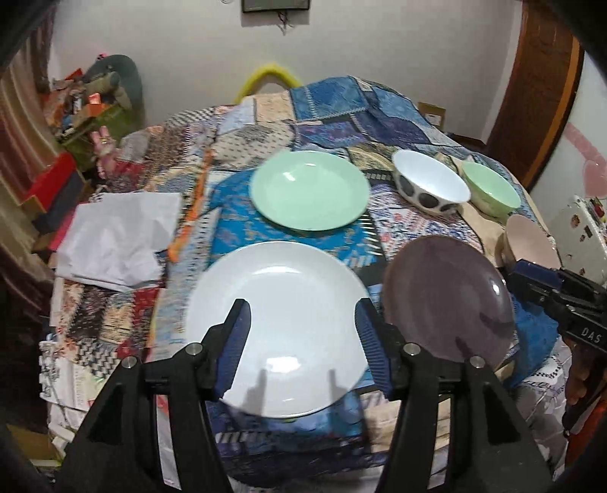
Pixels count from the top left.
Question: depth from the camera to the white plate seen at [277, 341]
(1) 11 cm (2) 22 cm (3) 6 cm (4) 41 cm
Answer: 2

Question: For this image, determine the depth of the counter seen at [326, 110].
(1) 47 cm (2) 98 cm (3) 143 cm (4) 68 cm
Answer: 4

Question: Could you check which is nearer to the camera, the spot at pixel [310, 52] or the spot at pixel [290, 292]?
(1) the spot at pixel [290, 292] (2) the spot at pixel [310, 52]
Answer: 1

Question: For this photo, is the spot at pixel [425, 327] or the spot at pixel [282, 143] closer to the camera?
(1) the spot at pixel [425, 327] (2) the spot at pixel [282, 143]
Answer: 1

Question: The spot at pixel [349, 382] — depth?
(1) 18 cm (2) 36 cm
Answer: 1

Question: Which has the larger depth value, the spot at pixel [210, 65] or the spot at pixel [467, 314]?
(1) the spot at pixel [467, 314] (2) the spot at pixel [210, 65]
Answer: 2

